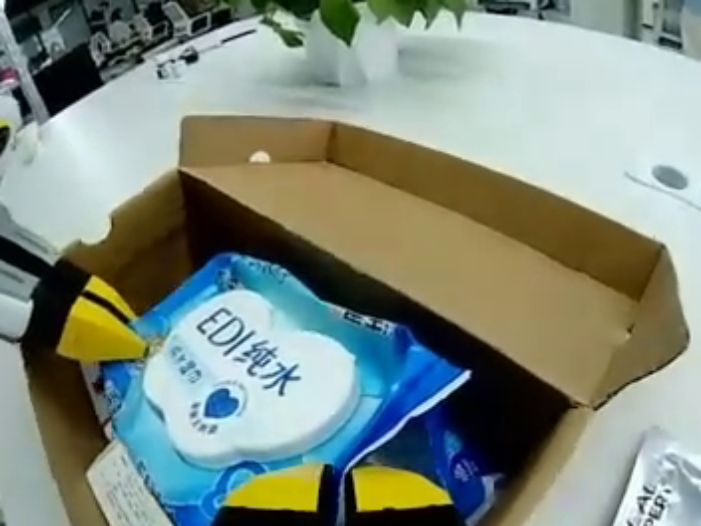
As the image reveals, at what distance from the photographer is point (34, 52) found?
14.222ft

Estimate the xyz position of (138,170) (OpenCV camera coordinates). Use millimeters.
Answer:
(-303, -136, 540)

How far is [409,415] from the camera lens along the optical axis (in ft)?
0.388

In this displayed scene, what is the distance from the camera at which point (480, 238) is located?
25.7cm

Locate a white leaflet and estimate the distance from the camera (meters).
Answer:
[136,509], 0.132 meters

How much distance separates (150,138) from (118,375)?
1.844 feet

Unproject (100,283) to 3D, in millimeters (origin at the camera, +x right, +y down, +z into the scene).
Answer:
(-140, 11, 206)

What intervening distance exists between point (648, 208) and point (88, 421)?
1.444 feet

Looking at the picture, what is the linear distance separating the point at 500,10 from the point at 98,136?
298.5cm

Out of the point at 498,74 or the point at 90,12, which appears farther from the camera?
the point at 90,12

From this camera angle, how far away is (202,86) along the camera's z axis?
79.3cm

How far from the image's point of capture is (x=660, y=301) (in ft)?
0.499

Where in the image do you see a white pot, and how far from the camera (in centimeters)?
(357,56), 56.0 centimeters

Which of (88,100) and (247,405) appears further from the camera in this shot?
(88,100)

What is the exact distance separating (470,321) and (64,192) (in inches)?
26.62

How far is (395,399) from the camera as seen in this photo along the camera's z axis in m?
0.128

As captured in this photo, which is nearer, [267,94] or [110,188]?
[110,188]

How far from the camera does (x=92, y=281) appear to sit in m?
0.200

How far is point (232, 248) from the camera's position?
0.897 ft
